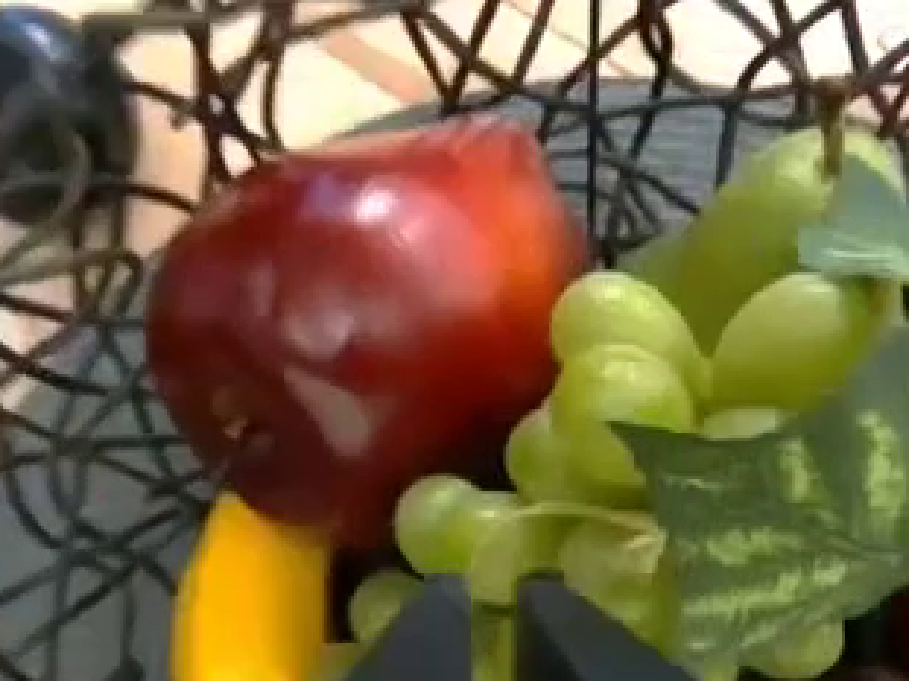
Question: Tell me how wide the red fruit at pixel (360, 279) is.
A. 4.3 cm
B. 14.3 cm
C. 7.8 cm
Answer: C

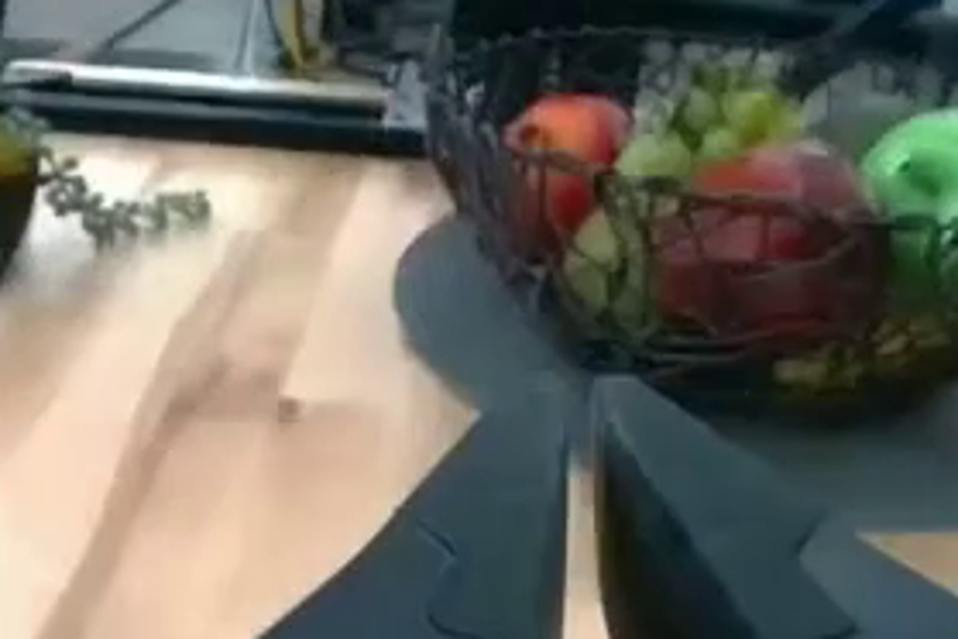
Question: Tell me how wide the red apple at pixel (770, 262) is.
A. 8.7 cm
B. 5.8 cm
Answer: A

